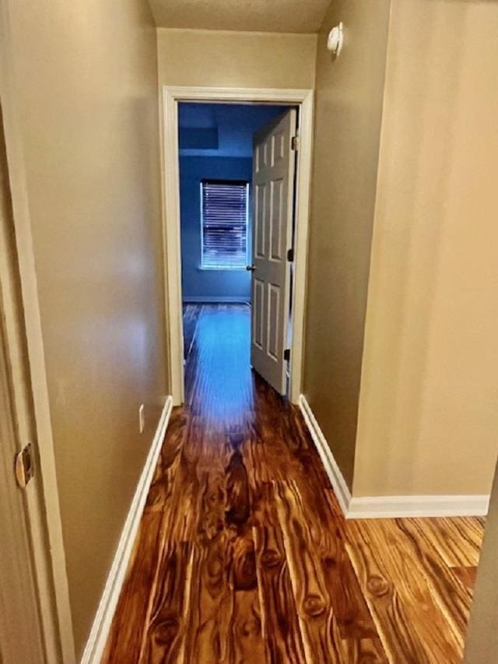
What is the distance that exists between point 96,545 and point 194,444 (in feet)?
4.33

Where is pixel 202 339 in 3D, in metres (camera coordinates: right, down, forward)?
(-0.53, 0.09, 5.16)

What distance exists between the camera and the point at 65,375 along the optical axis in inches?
45.6

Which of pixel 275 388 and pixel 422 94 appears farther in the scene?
pixel 275 388

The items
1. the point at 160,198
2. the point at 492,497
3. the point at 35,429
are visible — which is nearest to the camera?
the point at 35,429

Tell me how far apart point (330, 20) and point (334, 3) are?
0.11m

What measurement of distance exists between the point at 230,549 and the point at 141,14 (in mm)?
2541

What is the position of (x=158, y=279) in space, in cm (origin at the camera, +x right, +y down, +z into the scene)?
(-56, -33, 280)

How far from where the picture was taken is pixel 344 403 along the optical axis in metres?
2.20

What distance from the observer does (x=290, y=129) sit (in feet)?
9.96

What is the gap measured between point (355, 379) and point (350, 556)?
730 millimetres

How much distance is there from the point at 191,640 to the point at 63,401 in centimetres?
94

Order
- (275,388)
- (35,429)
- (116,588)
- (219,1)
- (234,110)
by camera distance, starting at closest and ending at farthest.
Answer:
1. (35,429)
2. (116,588)
3. (219,1)
4. (275,388)
5. (234,110)

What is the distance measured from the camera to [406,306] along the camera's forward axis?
1.88 metres

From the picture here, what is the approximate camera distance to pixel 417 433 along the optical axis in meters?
2.04

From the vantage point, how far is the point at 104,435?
60.3 inches

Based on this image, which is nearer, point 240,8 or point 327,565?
point 327,565

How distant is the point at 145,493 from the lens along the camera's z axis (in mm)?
2199

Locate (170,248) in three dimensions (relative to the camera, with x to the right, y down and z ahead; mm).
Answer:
(-525, -558, 3023)

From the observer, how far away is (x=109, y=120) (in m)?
1.62

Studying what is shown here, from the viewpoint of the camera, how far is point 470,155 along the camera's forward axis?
1760mm

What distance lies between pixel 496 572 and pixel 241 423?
88.1 inches
